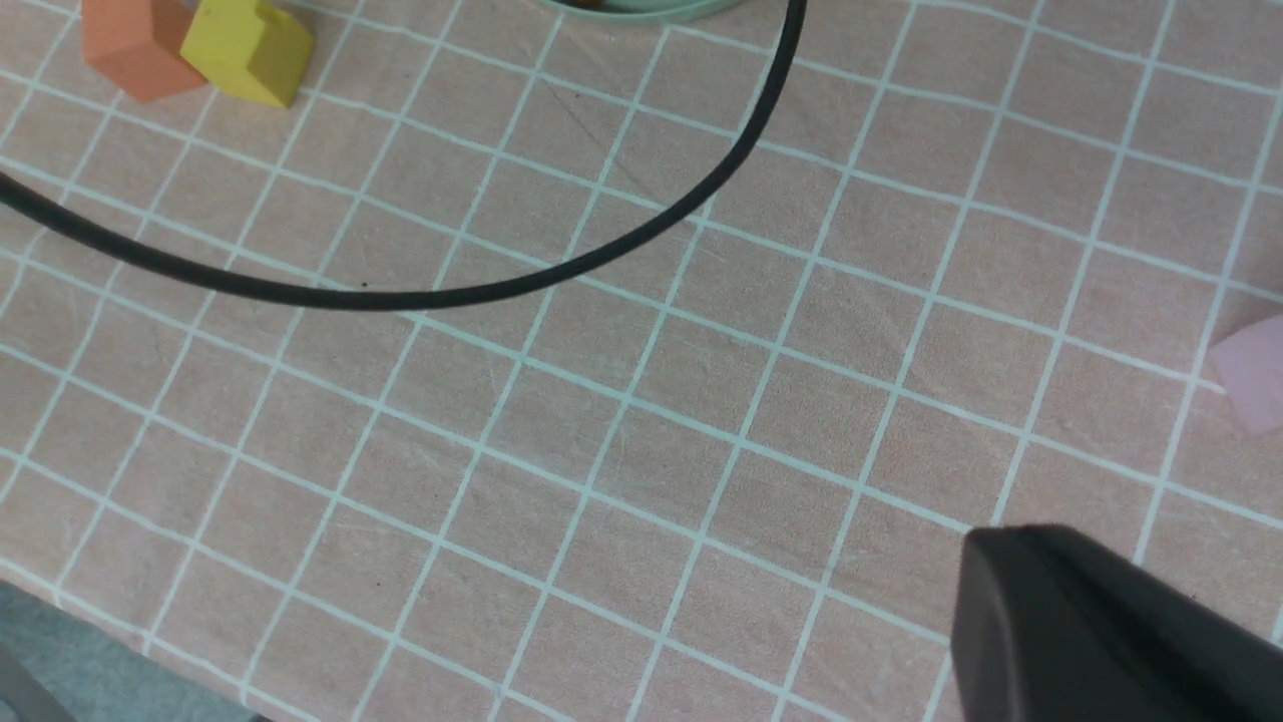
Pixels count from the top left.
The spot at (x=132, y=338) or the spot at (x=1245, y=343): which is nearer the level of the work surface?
The spot at (x=132, y=338) is lower.
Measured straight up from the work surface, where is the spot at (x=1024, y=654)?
It's 0.252 m up.
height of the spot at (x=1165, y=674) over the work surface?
It's 0.259 m up.
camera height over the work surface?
The camera is at 0.348 m.
